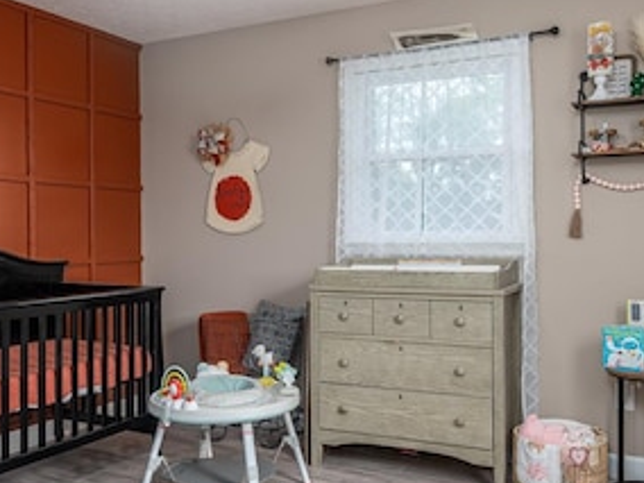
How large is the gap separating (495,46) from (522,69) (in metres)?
0.19

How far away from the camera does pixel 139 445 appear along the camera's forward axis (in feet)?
12.5

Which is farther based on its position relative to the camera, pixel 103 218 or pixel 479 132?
pixel 103 218

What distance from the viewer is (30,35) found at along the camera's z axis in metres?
3.92

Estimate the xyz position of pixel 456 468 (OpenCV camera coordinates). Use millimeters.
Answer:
(671, 1122, 3390)

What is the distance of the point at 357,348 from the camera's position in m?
3.33

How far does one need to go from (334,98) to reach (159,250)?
1607mm

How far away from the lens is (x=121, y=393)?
3.45 metres

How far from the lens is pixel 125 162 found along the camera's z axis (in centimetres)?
459

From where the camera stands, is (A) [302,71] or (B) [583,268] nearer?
(B) [583,268]

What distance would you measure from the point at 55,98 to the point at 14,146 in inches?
16.5

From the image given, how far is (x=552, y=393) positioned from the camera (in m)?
3.42

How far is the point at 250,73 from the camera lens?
428 cm

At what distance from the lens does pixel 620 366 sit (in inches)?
116

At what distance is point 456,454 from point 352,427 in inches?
20.4

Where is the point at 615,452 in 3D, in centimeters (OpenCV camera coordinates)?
(140, 101, 326)

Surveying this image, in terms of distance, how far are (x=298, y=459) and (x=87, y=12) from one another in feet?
9.22

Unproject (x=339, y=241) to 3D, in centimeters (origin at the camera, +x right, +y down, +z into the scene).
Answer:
(10, 0, 393)

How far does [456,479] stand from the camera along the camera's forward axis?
3240mm

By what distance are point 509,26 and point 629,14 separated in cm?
57

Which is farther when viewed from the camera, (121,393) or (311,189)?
(311,189)
